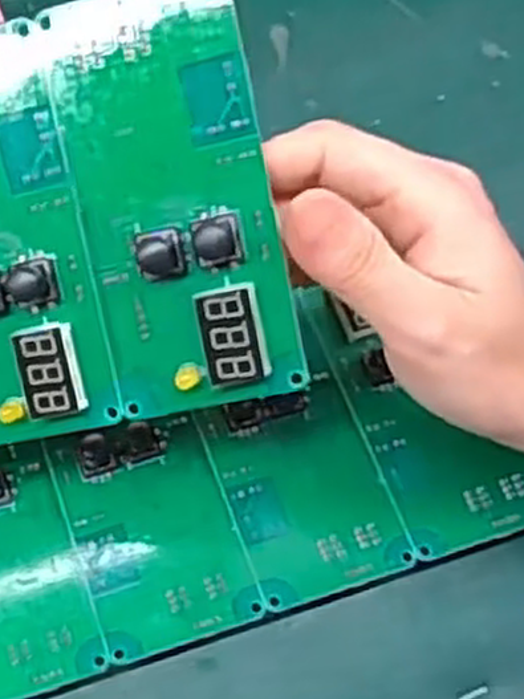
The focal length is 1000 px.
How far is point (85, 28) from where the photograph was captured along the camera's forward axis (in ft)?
0.831

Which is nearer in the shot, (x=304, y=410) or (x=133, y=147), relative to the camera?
(x=133, y=147)

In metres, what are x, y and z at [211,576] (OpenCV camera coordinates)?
(-0.016, 0.070, 0.306)

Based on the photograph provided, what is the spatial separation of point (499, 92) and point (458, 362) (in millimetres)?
183

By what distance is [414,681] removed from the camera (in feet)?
1.055

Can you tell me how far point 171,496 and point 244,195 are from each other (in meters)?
0.110

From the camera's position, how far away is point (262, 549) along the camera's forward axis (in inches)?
12.29

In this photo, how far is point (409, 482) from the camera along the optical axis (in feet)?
1.070

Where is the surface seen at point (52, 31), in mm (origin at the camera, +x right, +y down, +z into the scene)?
(-53, -80, 254)

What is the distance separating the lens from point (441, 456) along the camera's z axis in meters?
0.331

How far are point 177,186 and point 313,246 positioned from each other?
40 millimetres

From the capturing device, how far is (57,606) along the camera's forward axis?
0.980 feet

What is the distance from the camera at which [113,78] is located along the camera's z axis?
254mm

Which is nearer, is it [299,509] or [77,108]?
[77,108]

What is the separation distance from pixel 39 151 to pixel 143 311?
4.9cm

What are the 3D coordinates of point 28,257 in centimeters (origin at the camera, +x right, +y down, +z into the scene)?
(-6.2, -2.4, 26.2)

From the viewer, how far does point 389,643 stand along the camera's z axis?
0.324m

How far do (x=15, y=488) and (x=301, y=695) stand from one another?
0.371 ft

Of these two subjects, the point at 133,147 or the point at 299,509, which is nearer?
the point at 133,147

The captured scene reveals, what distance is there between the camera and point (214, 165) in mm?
253

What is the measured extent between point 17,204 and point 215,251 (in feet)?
0.189
